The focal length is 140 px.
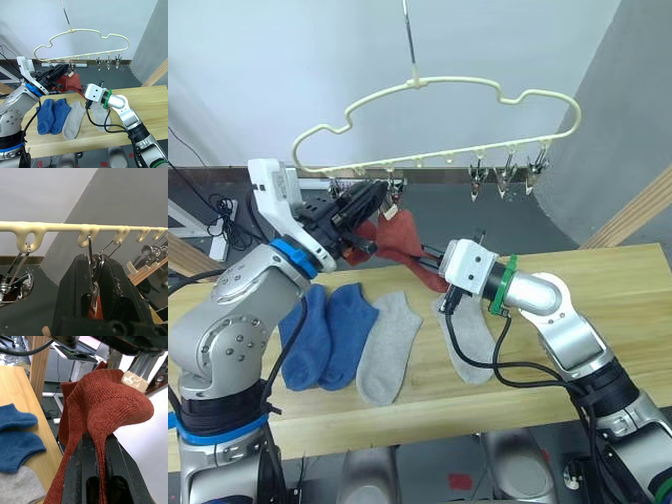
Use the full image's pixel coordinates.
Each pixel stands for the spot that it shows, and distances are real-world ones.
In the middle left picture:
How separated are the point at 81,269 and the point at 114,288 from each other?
0.78 inches

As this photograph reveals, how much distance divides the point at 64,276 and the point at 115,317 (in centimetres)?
3.5

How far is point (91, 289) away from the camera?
6.5 cm

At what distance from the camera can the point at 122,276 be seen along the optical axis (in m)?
0.07

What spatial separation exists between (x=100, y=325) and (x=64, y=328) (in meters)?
0.01

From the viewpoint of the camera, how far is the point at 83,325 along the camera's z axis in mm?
50

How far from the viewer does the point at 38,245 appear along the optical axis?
0.11 meters

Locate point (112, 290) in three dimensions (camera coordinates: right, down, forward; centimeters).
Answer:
(1.4, 1.9, 6.9)

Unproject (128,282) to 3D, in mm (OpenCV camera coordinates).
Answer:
(23, 16, 72)

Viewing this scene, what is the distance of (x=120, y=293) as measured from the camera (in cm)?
6.5

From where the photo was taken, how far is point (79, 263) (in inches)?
3.12

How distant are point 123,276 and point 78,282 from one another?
26 mm

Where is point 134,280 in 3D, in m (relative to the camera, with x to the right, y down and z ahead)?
(0.217, 0.124, 0.591)

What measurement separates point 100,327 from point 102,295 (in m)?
0.03

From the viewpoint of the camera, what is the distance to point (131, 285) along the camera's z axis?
0.08 meters

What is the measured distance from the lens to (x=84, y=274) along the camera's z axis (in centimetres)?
7.2

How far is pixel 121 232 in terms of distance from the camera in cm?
15.2
